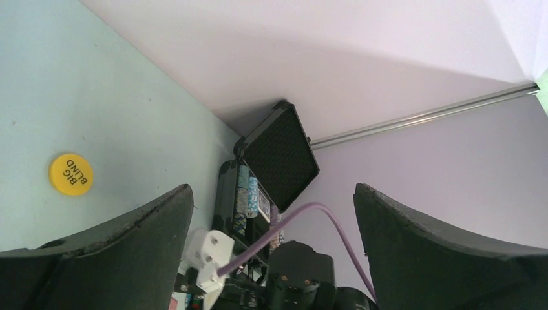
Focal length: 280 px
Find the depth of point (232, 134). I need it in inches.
32.8in

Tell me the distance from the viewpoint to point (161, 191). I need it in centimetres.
46.9cm

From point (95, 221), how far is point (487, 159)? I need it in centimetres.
103.6cm

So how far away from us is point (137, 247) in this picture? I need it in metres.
0.089m

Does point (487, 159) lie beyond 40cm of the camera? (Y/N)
Y

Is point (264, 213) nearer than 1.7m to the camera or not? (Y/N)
Y

